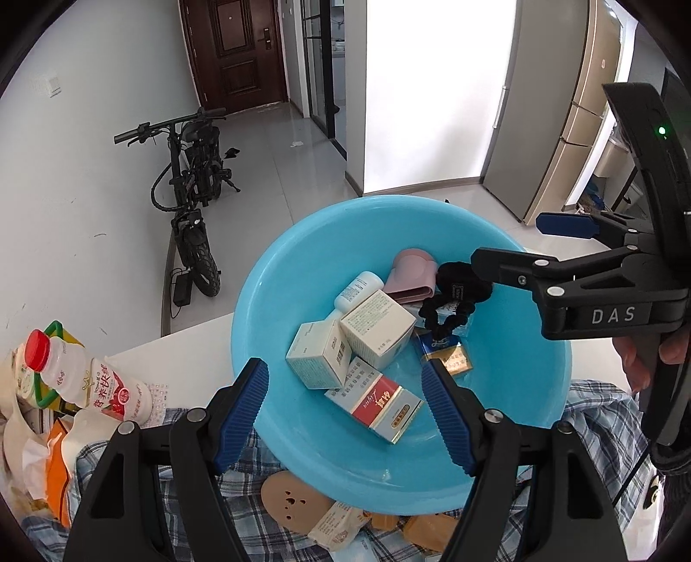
(1) At what distance from the camera does the white bottle at (359,288) appear? No need to be exact.
Solution: ~306 millimeters
(2) What distance is point (186,117) from the camera at? No need to be exact.
Solution: ~740 millimeters
(3) Between the tan disc at (289,502) and the pink holder at (413,277), which is at greater depth?
Solution: the pink holder
(4) Find the distance between the black scrunchie at (449,311) and the camera. No need to be exact.
Solution: ~262 millimeters
(5) At what distance from the camera does the red-and-white carton at (380,402) appear? No need to be exact.
Solution: ~248 millimeters
(6) From point (239,235), how far is the tan disc at (289,502)? No need to be exact.
Solution: ~1497 millimeters
(7) Calculate the distance from the black scrunchie at (449,311) to the red-and-white carton at (380,402). No need to be exact.
Solution: ~117 millimeters
(8) In this picture, how far from the camera is point (385,184)? No need to be exact.
Solution: ~1555 millimeters
